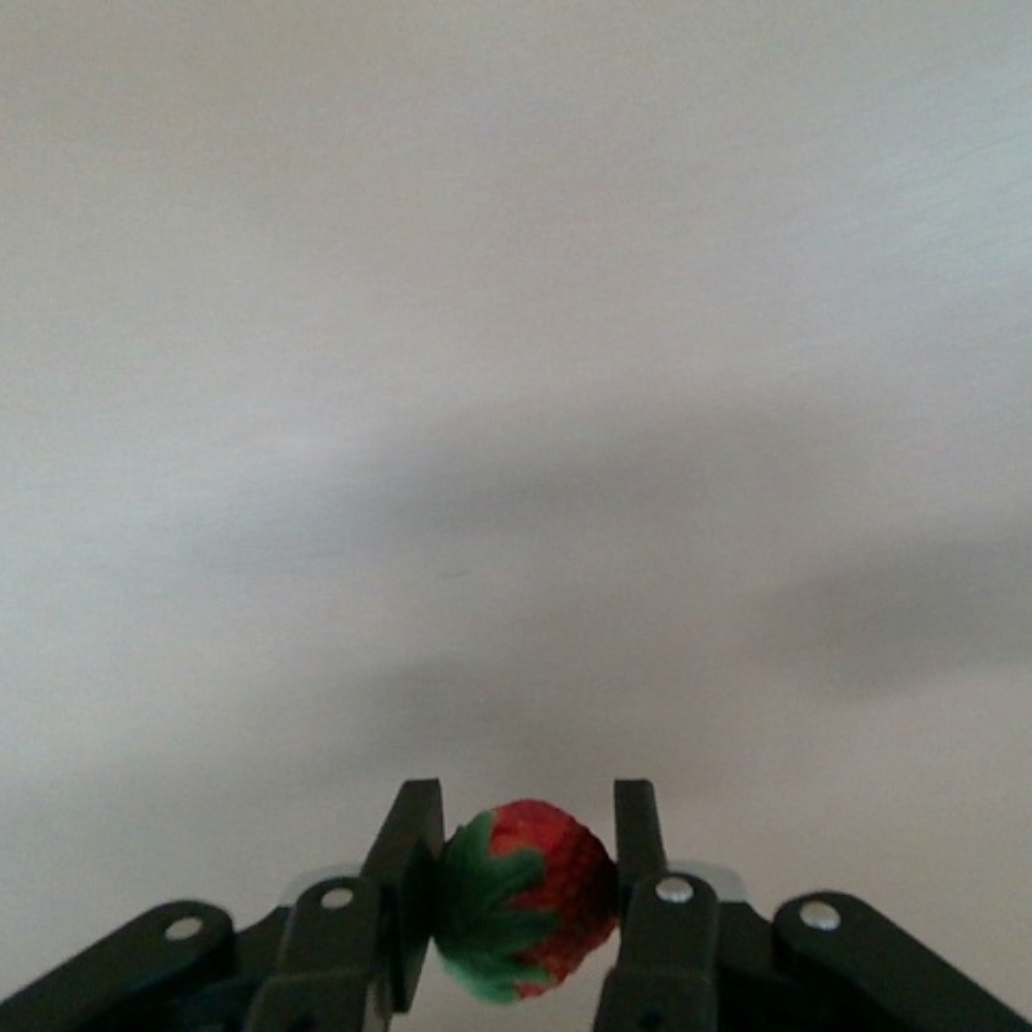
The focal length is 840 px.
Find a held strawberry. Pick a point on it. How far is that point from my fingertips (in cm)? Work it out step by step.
Where the fingertips would meet: pixel (526, 822), depth: about 16.4 cm
Held strawberry: pixel (519, 901), depth: about 13.1 cm
Ahead = object depth - fingertip depth = 13.1 - 16.4 = -3.3 cm
Right of the fingertips: about 0.1 cm
Down from the fingertips: about 0.1 cm
Total distance = sqrt(ahead^2 + right^2 + down^2) = sqrt((-3.3)^2 + 0.1^2 + 0.1^2) = 3.3 cm
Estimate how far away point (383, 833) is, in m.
0.138
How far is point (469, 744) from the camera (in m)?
0.263
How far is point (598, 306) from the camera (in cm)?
23.1
